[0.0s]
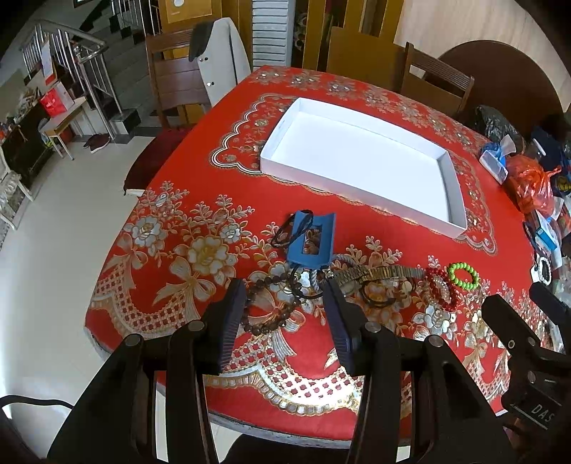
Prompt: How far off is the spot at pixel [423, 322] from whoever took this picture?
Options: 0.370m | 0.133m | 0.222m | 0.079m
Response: 0.222m

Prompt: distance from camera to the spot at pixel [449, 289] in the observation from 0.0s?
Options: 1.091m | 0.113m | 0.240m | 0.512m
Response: 0.240m

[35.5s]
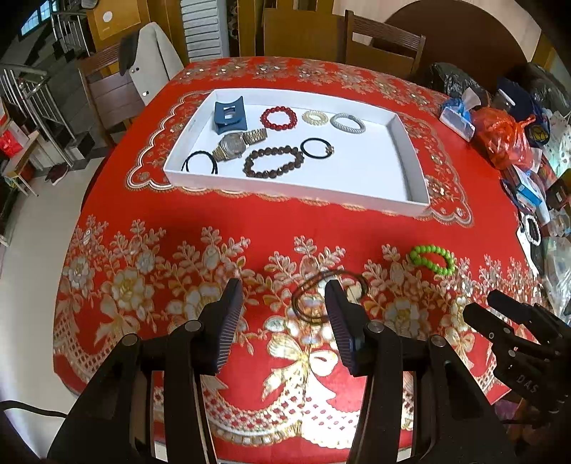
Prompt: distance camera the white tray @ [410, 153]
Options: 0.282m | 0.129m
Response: 0.282m

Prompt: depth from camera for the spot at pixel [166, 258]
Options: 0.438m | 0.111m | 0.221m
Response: 0.221m

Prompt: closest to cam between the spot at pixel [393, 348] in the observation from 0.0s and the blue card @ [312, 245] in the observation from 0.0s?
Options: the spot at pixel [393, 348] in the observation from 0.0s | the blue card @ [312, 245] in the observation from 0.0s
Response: the spot at pixel [393, 348] in the observation from 0.0s

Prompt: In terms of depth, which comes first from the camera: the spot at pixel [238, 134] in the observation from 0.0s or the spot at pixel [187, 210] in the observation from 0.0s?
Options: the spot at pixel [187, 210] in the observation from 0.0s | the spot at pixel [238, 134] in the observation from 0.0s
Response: the spot at pixel [187, 210] in the observation from 0.0s

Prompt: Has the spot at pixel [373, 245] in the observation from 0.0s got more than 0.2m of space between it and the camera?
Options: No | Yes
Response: Yes

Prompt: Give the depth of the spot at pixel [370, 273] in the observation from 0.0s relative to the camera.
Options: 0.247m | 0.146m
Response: 0.247m

